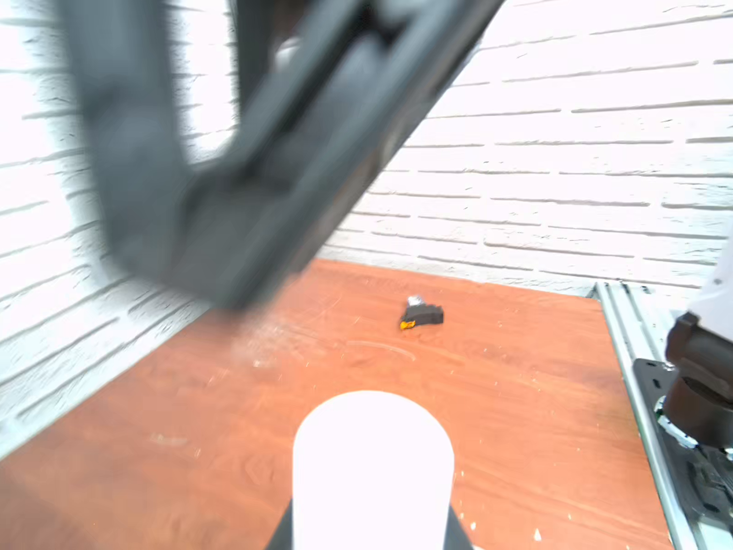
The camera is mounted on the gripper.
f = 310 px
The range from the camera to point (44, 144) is 0.425 m.
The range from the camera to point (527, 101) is 0.525 m.
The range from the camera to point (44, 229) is 0.433 m.
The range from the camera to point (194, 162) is 0.041 m.
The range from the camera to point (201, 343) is 0.548 m.
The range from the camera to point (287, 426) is 0.389 m.
